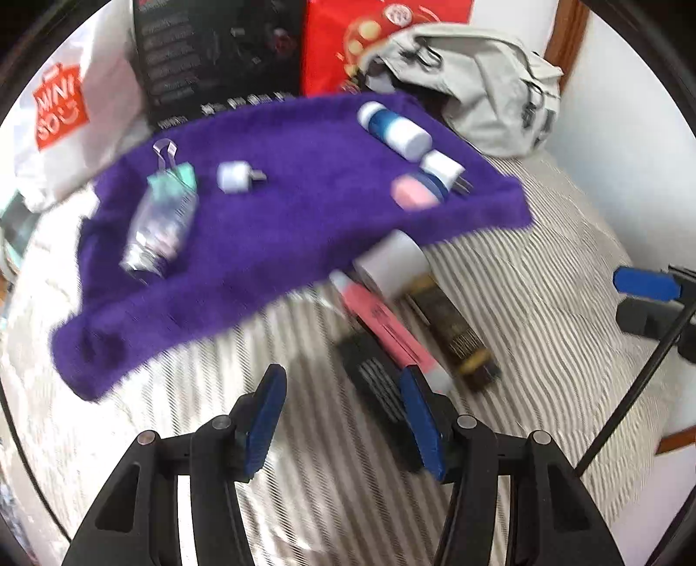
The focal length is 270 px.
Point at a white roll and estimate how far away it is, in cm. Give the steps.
Location: (395, 262)
Endpoints: (376, 245), (407, 287)
Span in pixels = √((407 - 376)² + (287 - 245)²) = 52 px
Actual span ≈ 2.9 cm
Distance from the camera = focal length × actual span / span in pixels = 270 × 2.9 / 52 = 15.1 cm
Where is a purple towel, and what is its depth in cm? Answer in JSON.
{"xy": [325, 205], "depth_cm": 18.7}
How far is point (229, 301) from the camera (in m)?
0.127
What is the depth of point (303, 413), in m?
0.125
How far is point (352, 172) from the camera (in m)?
0.210
